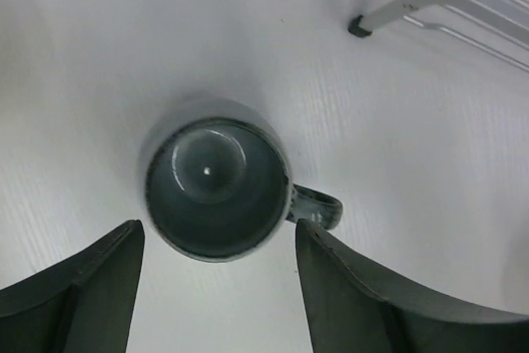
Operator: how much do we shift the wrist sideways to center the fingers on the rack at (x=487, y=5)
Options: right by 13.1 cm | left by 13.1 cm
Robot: right by 13.1 cm
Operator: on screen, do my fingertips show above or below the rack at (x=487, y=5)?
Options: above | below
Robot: below
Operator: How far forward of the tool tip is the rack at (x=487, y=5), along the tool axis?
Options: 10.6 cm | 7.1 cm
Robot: 10.6 cm
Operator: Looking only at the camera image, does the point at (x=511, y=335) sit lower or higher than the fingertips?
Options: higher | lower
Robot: lower
